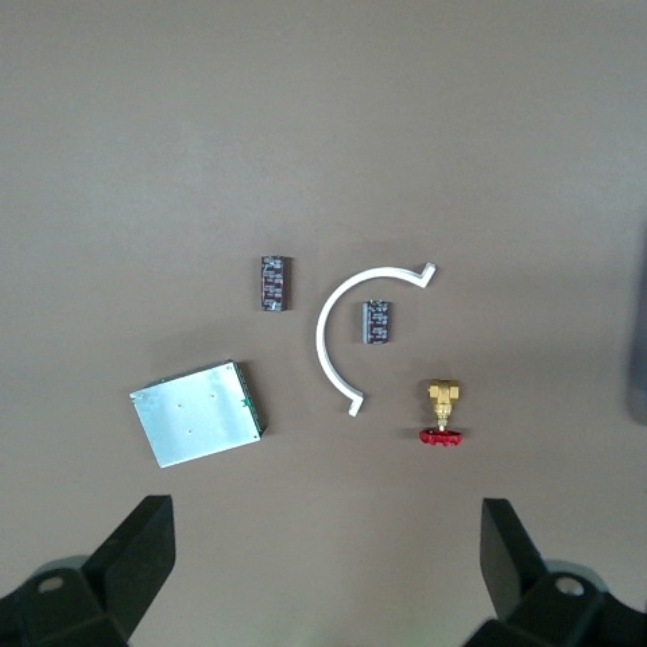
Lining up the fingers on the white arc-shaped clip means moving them 33 millimetres to the right and 88 millimetres up.
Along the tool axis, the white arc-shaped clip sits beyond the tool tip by 436 millimetres.
